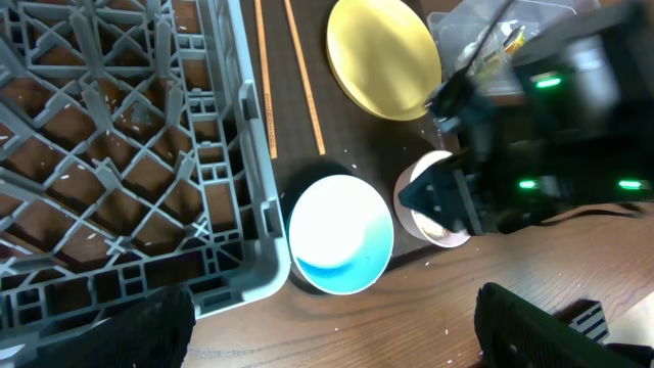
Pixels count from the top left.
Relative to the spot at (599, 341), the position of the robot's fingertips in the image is higher.
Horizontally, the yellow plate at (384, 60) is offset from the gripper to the right.
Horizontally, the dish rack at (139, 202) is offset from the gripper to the left.
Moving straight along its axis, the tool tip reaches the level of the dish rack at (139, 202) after 0.186 metres.
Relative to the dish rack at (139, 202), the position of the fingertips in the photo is lower.
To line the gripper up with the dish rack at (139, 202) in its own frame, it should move 0.169 metres to the left and 0.072 metres down.
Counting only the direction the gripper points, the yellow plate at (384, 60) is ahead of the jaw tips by 0.413 metres.
